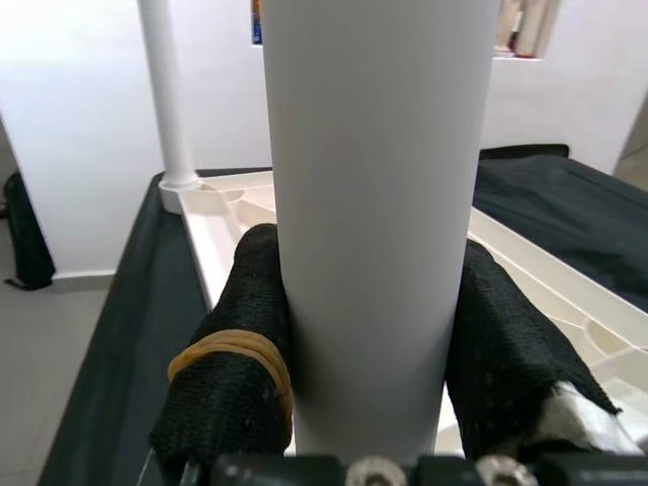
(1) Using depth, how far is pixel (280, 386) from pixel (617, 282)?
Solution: Approximately 53.4 centimetres.
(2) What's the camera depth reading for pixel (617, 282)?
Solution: It's roughly 46.8 centimetres from the lens.
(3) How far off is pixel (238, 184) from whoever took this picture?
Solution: About 56.1 centimetres from the camera.
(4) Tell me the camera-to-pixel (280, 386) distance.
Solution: About 6.1 centimetres.
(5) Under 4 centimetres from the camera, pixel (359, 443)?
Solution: no
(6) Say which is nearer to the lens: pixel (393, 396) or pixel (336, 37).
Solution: Pixel (336, 37) sits closer.
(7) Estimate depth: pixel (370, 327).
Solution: Looks like 6.6 centimetres.
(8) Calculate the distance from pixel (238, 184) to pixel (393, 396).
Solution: Best guess: 51.3 centimetres.
